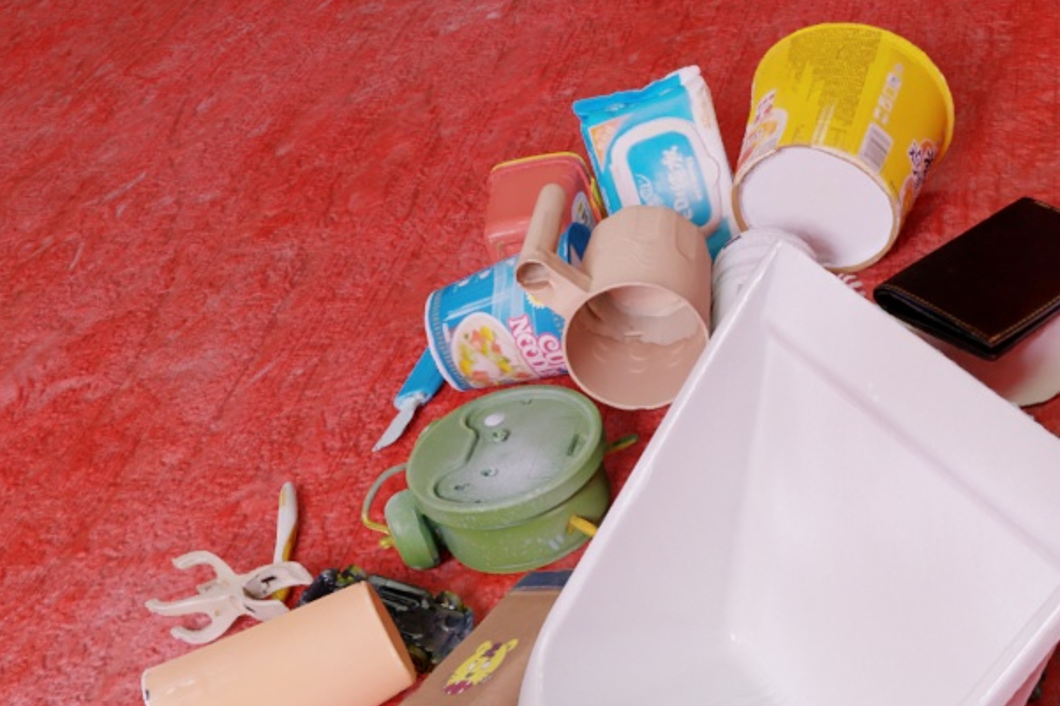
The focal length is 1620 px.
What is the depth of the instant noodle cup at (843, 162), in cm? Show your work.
Edges: (890, 32), (791, 234)
True size ~ 14.6 cm
Size in pixels = sqrt((890 - 791)**2 + (234 - 32)**2) = 225 px
Distance from the camera = focal length * true size / size in pixels = 1620 * 14.6 / 225 = 105.1 cm
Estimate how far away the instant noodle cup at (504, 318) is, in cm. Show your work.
Edges: (424, 320), (590, 237)
True size ~ 12.1 cm
Size in pixels = sqrt((590 - 424)**2 + (320 - 237)**2) = 186 px
Distance from the camera = focal length * true size / size in pixels = 1620 * 12.1 / 186 = 105.4 cm
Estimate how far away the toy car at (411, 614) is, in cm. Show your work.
Edges: (323, 570), (457, 646)
True size ~ 8.4 cm
Size in pixels = sqrt((457 - 323)**2 + (646 - 570)**2) = 154 px
Distance from the camera = focal length * true size / size in pixels = 1620 * 8.4 / 154 = 88.4 cm
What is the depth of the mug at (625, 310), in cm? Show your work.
Edges: (625, 207), (625, 410)
True size ~ 11.9 cm
Size in pixels = 410 - 207 = 203 px
Distance from the camera = focal length * true size / size in pixels = 1620 * 11.9 / 203 = 95.0 cm
